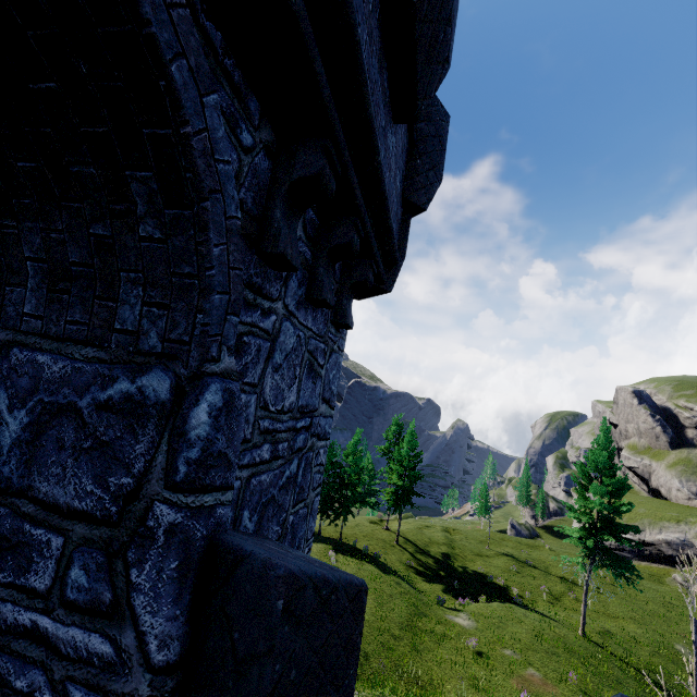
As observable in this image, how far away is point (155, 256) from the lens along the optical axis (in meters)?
1.83

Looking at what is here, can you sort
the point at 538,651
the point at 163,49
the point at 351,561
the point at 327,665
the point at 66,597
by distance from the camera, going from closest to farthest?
1. the point at 163,49
2. the point at 66,597
3. the point at 327,665
4. the point at 538,651
5. the point at 351,561

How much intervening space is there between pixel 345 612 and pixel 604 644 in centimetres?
3445

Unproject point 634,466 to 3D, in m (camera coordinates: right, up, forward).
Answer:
(54.19, -22.40, 66.06)

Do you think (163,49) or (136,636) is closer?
(163,49)

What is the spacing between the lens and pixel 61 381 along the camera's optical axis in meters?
1.97

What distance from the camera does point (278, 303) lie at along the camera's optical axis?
2736 mm

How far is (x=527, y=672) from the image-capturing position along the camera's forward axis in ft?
61.6

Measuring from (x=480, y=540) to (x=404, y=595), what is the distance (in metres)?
24.8

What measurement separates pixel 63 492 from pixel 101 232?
1.40 metres

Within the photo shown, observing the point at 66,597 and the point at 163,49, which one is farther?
the point at 66,597

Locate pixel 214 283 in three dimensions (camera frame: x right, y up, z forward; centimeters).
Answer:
(-70, 34, 181)

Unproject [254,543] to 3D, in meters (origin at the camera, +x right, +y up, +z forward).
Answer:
(-0.55, -1.15, 2.05)

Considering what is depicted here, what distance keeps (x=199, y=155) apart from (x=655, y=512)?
2677 inches

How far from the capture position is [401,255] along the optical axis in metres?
5.38

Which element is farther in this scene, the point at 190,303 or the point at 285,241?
the point at 285,241

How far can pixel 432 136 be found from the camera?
5.47 m

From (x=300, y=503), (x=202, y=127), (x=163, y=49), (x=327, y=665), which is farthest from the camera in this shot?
(x=300, y=503)

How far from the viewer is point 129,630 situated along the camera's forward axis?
1653 mm

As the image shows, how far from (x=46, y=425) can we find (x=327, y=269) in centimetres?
240

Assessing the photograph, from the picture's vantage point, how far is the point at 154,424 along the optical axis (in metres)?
1.80

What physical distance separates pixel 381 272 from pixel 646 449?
86.0 m

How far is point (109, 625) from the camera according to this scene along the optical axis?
66.1 inches
